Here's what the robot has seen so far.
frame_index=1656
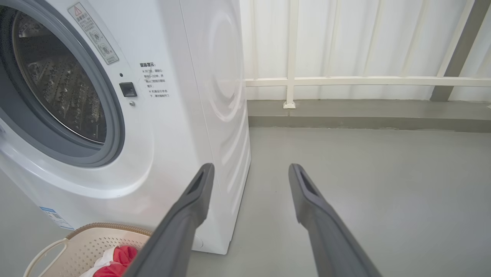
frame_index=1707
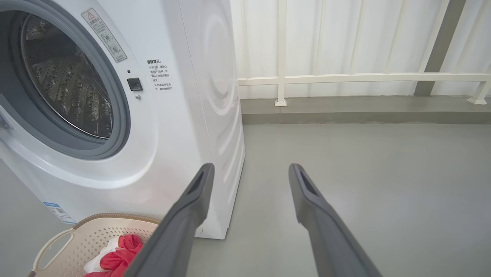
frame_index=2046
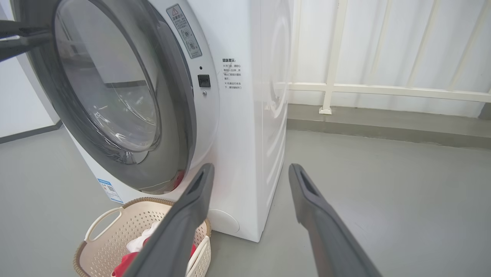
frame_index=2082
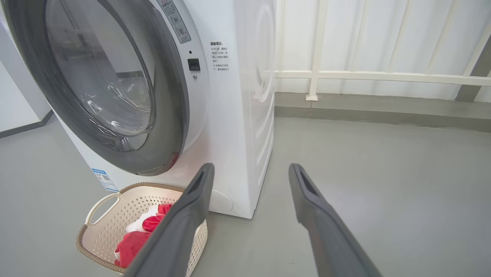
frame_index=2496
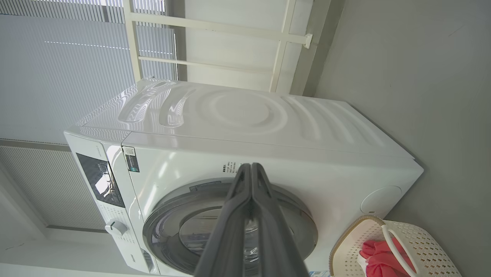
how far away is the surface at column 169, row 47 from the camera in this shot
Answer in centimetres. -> approximately 122.0 centimeters
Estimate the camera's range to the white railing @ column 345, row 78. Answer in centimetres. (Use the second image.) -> approximately 117.7 centimeters
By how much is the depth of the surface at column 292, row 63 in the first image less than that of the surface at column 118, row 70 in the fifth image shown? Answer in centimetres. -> 17.9 centimeters
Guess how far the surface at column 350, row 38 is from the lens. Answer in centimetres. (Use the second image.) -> approximately 114.6 centimeters
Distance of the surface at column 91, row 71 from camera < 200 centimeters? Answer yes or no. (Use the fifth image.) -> yes
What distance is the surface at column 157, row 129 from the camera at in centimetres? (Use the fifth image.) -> approximately 46.2 centimeters
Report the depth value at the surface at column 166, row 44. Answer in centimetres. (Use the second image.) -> approximately 28.1 centimeters
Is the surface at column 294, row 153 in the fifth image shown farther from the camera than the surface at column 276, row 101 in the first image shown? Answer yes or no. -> no
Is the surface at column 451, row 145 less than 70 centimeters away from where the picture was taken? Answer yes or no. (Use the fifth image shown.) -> yes
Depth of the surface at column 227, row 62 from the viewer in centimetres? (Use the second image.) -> approximately 59.2 centimeters
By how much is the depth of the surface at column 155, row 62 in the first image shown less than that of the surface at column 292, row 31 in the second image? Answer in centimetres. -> 92.1 centimeters
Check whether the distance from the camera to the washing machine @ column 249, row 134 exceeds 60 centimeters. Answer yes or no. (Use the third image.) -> no
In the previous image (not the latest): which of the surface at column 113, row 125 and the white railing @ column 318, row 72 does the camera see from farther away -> the white railing @ column 318, row 72
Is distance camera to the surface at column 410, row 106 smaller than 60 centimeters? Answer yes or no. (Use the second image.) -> no
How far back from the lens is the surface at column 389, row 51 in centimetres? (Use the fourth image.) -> approximately 112.7 centimeters
